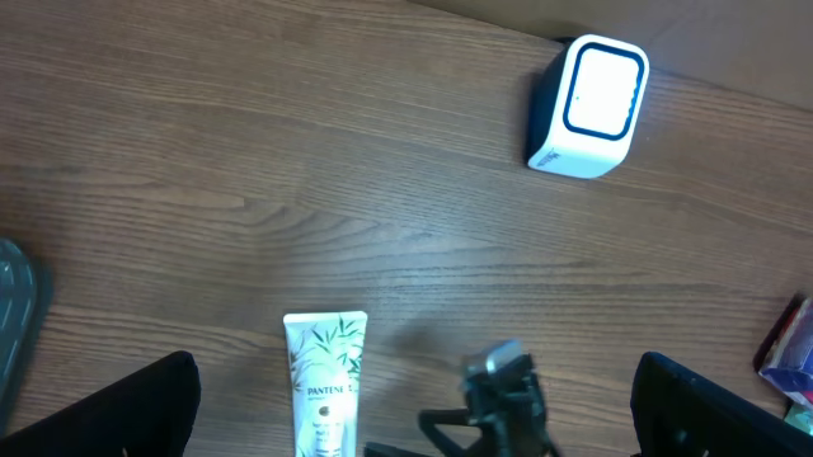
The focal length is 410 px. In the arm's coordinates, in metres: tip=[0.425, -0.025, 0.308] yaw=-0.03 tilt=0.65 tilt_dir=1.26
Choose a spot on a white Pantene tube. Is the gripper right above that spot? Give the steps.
White Pantene tube: pixel (327, 382)
Spot straight below the gripper: (340, 314)
Error right in the picture ≈ -0.010 m
Error up in the picture ≈ -0.059 m
Picture right, in the arm's axes = (cos(yaw), sin(yaw)) = (cos(-0.03), sin(-0.03)) = (1.000, -0.030)
Picture up, in the arm's axes = (-sin(yaw), cos(yaw)) = (0.030, 1.000)
Move = error right * picture right + error up * picture up = -0.010 * (1.000, -0.030) + (-0.059) * (0.030, 1.000) = (-0.012, -0.059) m
Target = tip + move = (0.425, -0.025) + (-0.012, -0.059) = (0.413, -0.084) m
Distance to move = sqrt((-0.012)^2 + (-0.059)^2) = 0.060 m
Lined up (within 0.02 m)? 0.060 >= 0.02, so no
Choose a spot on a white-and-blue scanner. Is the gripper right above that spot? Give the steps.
White-and-blue scanner: pixel (587, 107)
Spot straight below the gripper: (340, 314)
Error right in the picture ≈ 0.226 m
Error up in the picture ≈ 0.201 m
Picture right, in the arm's axes = (cos(yaw), sin(yaw)) = (cos(-0.03), sin(-0.03)) = (1.000, -0.030)
Picture up, in the arm's axes = (-sin(yaw), cos(yaw)) = (0.030, 1.000)
Move = error right * picture right + error up * picture up = 0.226 * (1.000, -0.030) + 0.201 * (0.030, 1.000) = (0.232, 0.194) m
Target = tip + move = (0.425, -0.025) + (0.232, 0.194) = (0.657, 0.169) m
Distance to move = sqrt(0.232^2 + 0.194^2) = 0.302 m
Lined up (within 0.02 m)? 0.302 >= 0.02, so no
